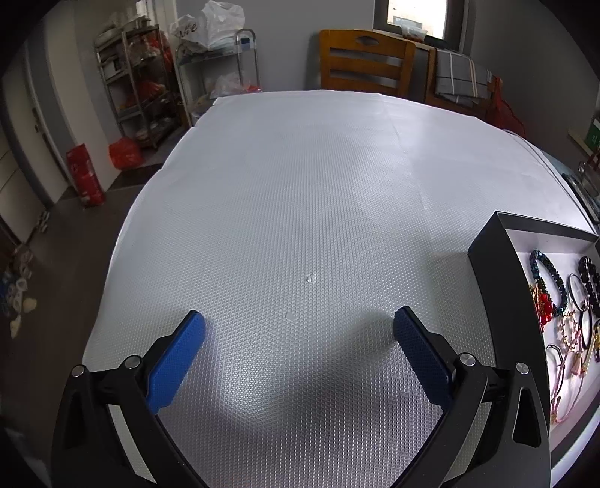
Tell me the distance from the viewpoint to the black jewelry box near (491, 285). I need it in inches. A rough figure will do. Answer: 4
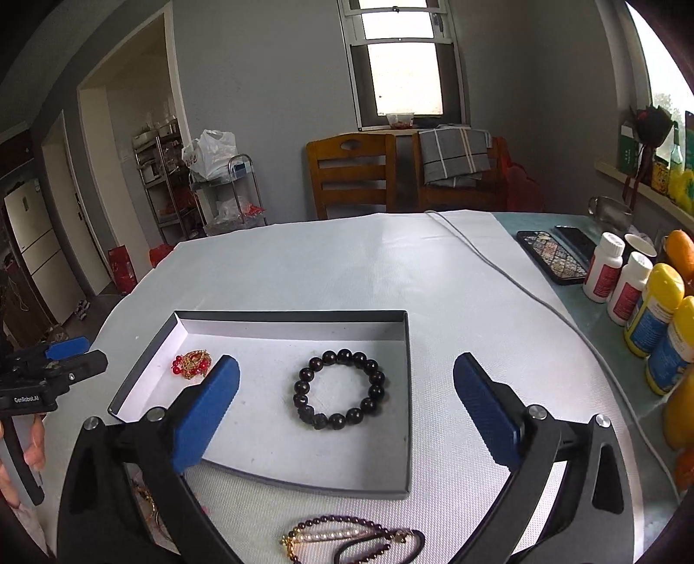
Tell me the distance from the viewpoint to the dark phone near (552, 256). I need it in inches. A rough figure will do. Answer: 13
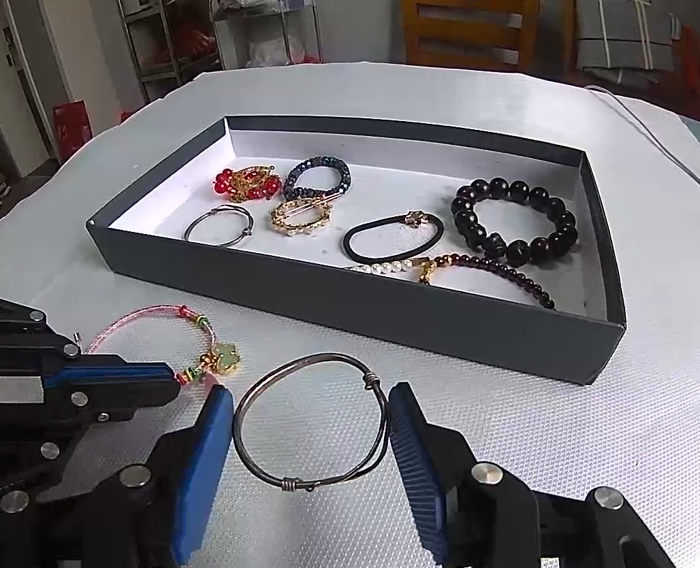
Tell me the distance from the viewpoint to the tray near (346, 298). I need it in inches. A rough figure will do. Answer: 7
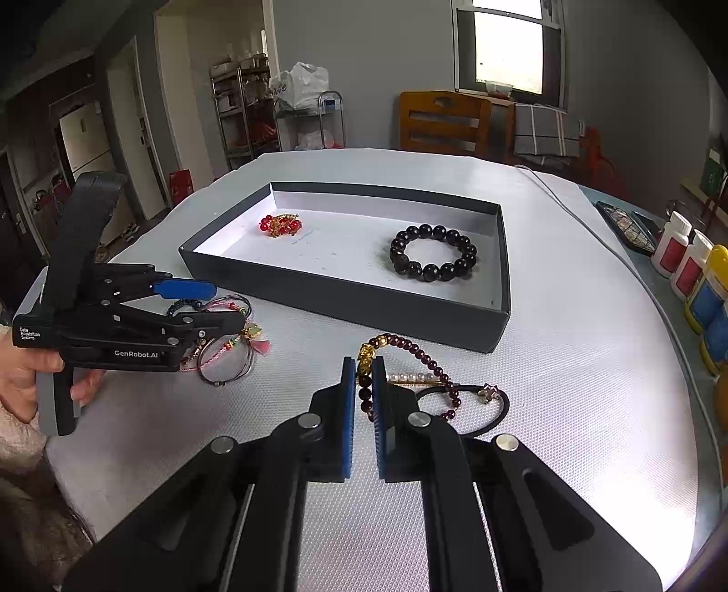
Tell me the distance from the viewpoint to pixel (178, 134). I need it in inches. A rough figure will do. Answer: 65
